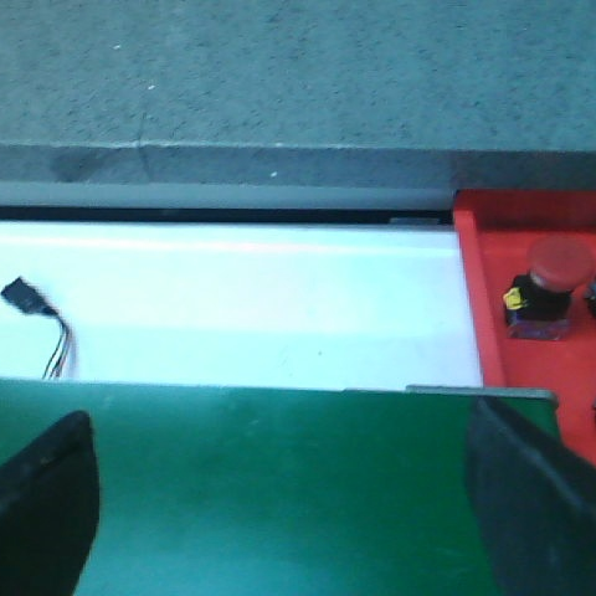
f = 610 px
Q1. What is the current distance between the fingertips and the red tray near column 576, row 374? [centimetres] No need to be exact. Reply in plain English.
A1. 34 cm in a straight line.

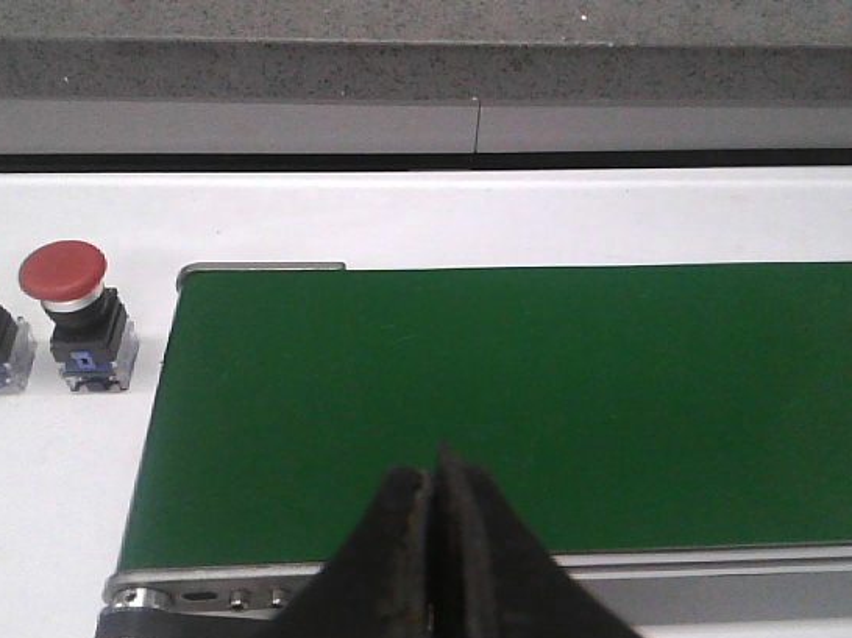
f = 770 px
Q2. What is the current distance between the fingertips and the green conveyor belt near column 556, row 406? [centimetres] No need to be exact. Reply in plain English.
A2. 21 cm in a straight line.

